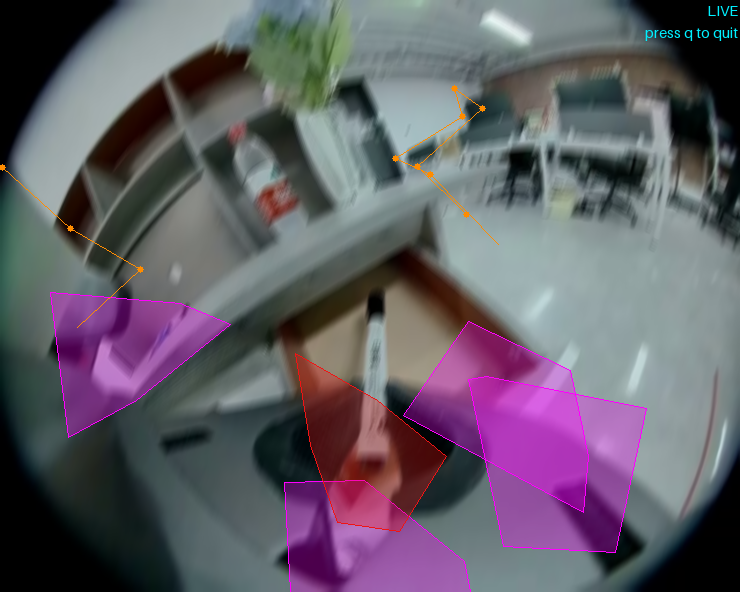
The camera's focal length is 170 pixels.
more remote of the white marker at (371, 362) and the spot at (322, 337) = The spot at (322, 337).
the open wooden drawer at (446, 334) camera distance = 18.4 cm.
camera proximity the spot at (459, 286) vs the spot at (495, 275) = The spot at (459, 286).
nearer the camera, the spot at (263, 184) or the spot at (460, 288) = The spot at (460, 288).
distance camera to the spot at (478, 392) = 14.3 cm.
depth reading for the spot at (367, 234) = 9.6 cm.
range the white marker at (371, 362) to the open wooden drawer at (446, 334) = 10.5 cm.
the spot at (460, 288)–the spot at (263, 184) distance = 32.1 cm.
